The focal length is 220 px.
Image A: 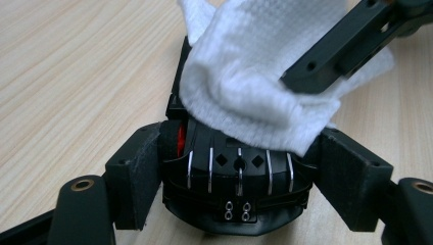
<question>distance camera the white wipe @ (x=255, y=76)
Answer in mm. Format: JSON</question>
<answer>{"value_mm": 91}</answer>
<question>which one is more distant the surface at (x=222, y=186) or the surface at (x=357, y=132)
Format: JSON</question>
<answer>{"value": "surface at (x=357, y=132)"}</answer>
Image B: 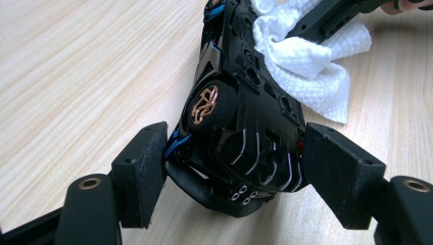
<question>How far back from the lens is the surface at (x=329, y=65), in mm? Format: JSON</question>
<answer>{"value_mm": 140}</answer>
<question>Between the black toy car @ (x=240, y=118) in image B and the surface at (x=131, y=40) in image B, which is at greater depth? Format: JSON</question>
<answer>{"value": "surface at (x=131, y=40) in image B"}</answer>
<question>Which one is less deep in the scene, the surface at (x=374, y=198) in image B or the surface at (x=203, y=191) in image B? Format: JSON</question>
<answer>{"value": "surface at (x=374, y=198) in image B"}</answer>
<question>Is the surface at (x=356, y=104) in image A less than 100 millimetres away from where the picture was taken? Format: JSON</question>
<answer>{"value": false}</answer>
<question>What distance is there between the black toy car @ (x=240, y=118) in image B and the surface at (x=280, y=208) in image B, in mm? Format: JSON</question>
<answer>{"value_mm": 73}</answer>
